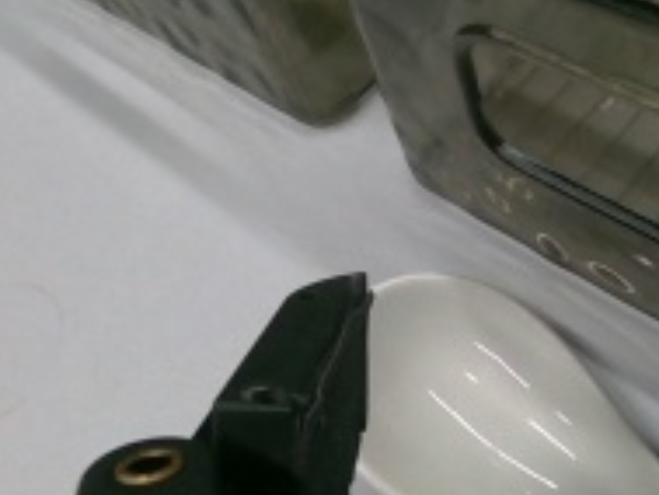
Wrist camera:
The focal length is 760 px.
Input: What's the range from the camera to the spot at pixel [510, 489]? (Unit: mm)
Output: 132
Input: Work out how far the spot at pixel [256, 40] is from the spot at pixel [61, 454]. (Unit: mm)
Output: 103
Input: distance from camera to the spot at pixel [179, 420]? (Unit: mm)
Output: 168
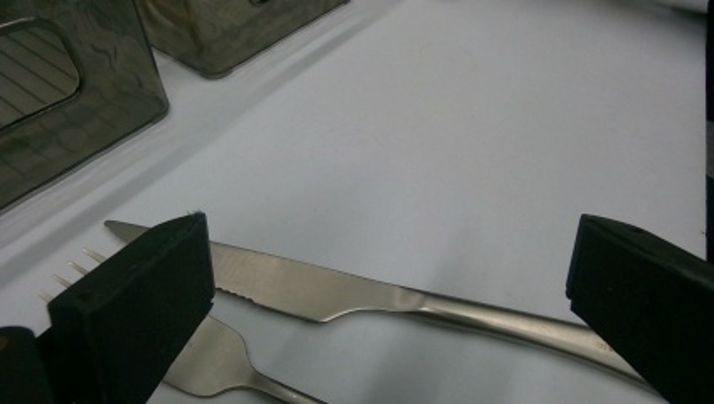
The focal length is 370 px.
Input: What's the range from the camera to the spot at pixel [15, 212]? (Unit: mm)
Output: 148
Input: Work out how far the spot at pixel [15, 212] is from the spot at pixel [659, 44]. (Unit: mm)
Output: 444
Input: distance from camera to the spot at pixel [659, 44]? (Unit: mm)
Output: 304
